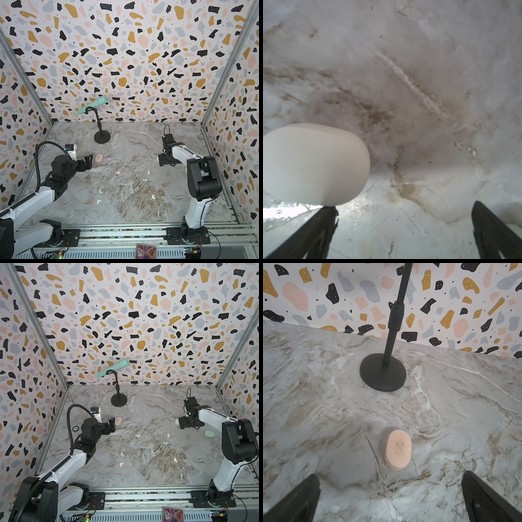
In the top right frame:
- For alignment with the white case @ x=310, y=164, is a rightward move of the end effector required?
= No.
